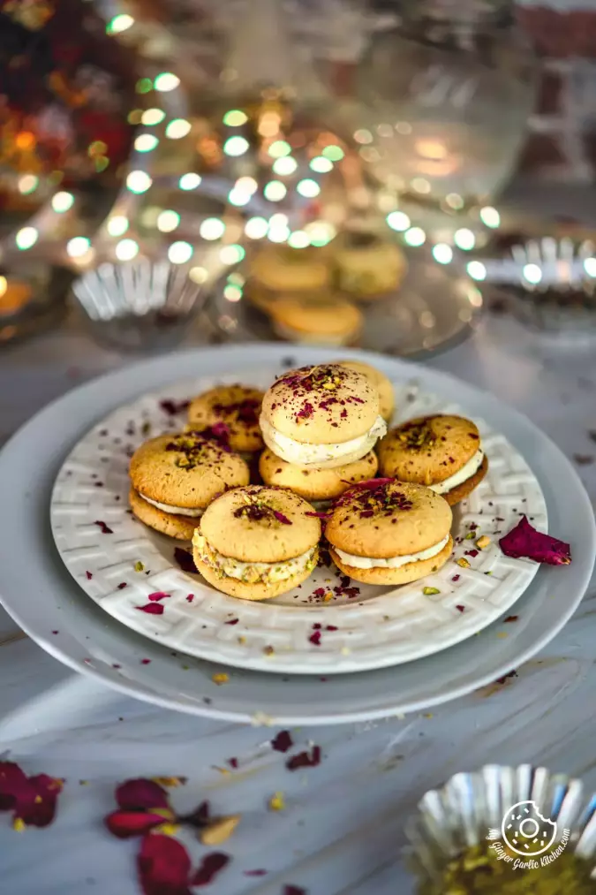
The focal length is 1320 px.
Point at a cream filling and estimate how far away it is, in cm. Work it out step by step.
Position in the image: (321, 451)
Edges: (267, 446), (384, 434)
Size in pixels = √((384 - 267)² + (446 - 434)²) = 118 px
Real size ≈ 5.0 cm
Distance from the camera = focal length × real size / size in pixels = 1320 × 5.0 / 118 = 55.9 cm
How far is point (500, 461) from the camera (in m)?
0.600
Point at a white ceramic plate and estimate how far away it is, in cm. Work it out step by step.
Position in the image: (305, 606)
Edges: (55, 534), (527, 584)
Size in pixels = √((527 - 55)² + (584 - 534)²) = 475 px
Real size ≈ 19.1 cm
Distance from the camera = focal length × real size / size in pixels = 1320 × 19.1 / 475 = 53.1 cm
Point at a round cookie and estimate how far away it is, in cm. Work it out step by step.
Position in the image: (389, 532)
Edges: (325, 534), (449, 529)
Size in pixels = √((449 - 325)² + (534 - 529)²) = 124 px
Real size ≈ 5.0 cm
Distance from the camera = focal length × real size / size in pixels = 1320 × 5.0 / 124 = 53.2 cm
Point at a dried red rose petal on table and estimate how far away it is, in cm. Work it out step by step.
Position in the image: (534, 545)
Edges: (502, 537), (570, 557)
Size in pixels = √((570 - 502)² + (557 - 537)²) = 71 px
Real size ≈ 2.9 cm
Distance from the camera = focal length × real size / size in pixels = 1320 × 2.9 / 71 = 53.9 cm
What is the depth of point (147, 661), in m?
0.504
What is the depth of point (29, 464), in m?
0.605
